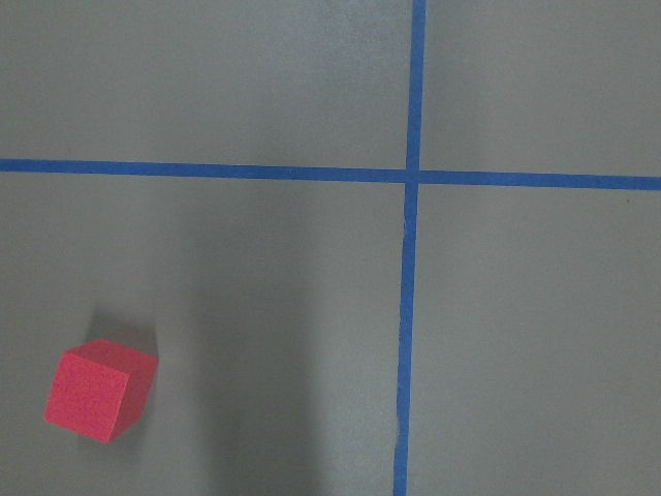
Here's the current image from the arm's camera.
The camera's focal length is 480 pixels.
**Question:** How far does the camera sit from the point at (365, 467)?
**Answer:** About 36.6 centimetres

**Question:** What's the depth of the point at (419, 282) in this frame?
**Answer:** About 36.3 centimetres

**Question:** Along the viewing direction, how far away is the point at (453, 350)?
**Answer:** About 36.2 centimetres

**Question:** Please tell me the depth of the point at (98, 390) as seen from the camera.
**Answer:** About 31.9 centimetres

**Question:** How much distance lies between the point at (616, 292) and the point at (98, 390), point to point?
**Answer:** About 37.6 centimetres

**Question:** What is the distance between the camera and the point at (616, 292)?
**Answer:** About 35.6 centimetres

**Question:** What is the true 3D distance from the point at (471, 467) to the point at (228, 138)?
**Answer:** About 31.3 centimetres

